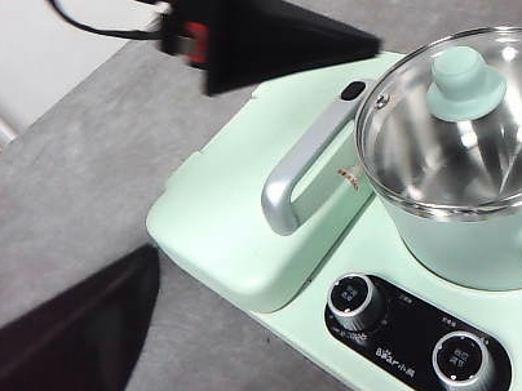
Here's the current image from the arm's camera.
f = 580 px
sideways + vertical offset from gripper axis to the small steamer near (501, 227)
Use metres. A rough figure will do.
The alignment correction needed for the small steamer near (501, 227) in the tool frame is 0.09 m right and 0.10 m down.
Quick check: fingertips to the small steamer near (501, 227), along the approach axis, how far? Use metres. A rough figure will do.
Roughly 0.18 m.
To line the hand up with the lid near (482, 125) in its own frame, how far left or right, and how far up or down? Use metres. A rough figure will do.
Aligning the claw with the lid near (482, 125) in gripper coordinates takes 0.08 m right and 0.06 m down.
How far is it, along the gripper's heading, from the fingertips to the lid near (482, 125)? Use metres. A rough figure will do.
0.22 m or so.
